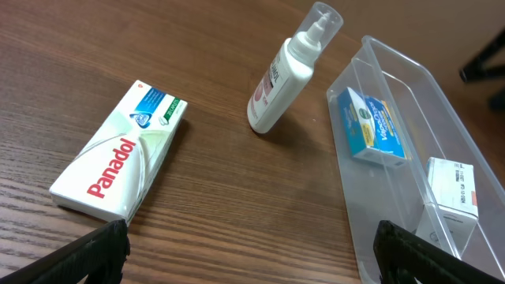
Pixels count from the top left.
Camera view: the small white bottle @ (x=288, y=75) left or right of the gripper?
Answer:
right
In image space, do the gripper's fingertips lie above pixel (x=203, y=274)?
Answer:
yes
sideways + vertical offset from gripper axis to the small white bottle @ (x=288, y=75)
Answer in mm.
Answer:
32 millimeters to the right; 24 millimeters up
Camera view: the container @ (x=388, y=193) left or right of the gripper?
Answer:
right
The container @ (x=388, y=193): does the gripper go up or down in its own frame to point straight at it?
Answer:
down
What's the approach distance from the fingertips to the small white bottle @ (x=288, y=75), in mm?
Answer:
166 millimeters
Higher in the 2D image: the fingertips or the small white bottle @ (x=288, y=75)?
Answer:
the small white bottle @ (x=288, y=75)
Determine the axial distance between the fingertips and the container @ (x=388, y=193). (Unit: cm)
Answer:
12.9 centimeters
